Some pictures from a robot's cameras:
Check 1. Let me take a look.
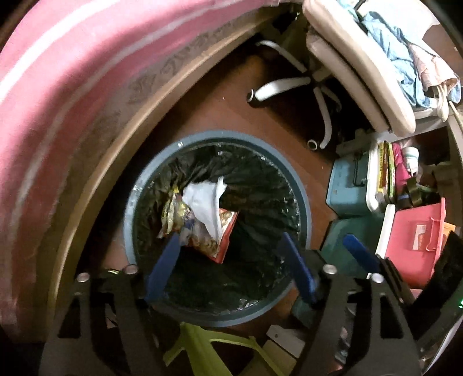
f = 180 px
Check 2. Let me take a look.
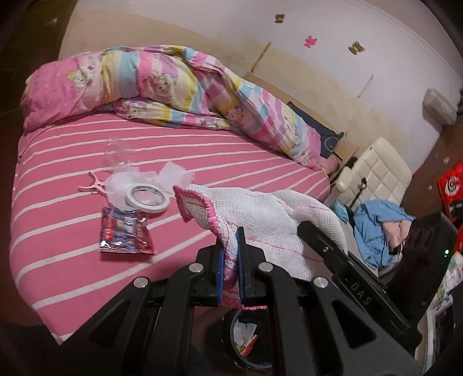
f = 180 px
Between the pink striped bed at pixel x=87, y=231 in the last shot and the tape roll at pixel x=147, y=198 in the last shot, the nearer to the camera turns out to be the pink striped bed.
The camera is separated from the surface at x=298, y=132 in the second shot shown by 40.9 inches.
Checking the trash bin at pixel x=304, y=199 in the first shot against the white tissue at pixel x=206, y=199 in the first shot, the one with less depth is the trash bin.
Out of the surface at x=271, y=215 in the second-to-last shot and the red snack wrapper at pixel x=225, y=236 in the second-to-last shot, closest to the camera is the surface at x=271, y=215 in the second-to-last shot.
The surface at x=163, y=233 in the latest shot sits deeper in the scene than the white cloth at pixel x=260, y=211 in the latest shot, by 7.6 inches.
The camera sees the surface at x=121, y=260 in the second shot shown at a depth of 10.2 inches.
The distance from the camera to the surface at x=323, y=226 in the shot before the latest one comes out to 28.1 inches.
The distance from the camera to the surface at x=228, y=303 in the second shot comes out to 4.3 inches.
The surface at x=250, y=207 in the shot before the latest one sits 15.3 inches from the camera.
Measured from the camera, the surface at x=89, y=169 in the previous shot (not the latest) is 7.0 inches away.
